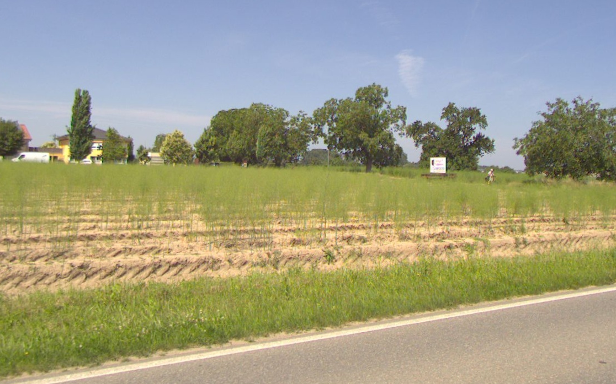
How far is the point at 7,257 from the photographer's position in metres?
9.30

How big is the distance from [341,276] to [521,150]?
5061 cm

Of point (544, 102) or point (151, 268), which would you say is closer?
point (151, 268)

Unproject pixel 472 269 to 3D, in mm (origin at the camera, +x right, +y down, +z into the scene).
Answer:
(2513, 1148, 8648)

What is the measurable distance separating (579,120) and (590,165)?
4.38 m

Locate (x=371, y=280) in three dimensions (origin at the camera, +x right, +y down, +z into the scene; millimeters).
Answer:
(854, 1175, 7614)

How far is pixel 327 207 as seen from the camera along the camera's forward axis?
11.1 metres

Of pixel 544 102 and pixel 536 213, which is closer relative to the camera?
pixel 536 213

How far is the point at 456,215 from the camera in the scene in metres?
18.9

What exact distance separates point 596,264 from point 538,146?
1880 inches

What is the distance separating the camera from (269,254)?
33.0ft

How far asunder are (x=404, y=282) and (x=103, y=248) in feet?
20.0

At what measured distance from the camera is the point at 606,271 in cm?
914

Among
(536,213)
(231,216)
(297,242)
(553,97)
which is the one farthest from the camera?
(553,97)

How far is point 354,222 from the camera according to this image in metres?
16.3

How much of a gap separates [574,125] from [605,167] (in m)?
5.01

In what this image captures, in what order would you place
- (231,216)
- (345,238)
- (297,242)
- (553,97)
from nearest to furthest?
(297,242) < (231,216) < (345,238) < (553,97)

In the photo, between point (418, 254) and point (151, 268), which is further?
point (418, 254)

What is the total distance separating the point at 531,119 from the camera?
5642cm

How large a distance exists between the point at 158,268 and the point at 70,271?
53.8 inches

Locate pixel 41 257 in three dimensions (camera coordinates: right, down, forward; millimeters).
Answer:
(-4901, 1155, 9672)

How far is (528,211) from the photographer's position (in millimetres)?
21667

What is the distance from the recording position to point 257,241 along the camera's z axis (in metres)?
12.3
